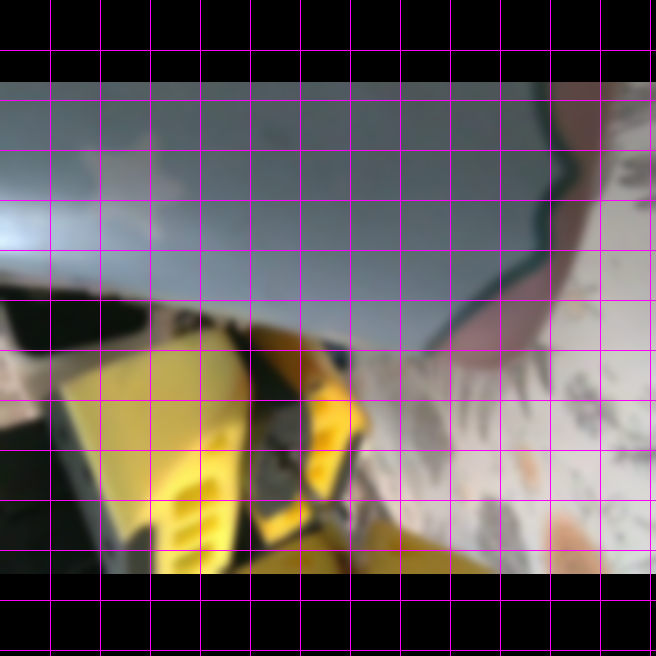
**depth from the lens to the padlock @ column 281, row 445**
About 10.5 centimeters from the camera.

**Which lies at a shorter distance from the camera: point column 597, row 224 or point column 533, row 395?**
It looks like point column 597, row 224 is nearer.

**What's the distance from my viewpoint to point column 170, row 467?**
9.3 centimeters or so.

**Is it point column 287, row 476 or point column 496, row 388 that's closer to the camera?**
That would be point column 287, row 476.

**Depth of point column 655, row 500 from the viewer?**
12.2 centimeters from the camera.

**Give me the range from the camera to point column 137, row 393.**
I'd say 9.8 centimeters.

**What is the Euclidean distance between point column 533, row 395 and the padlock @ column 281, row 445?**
I'd say 10.4 centimeters.

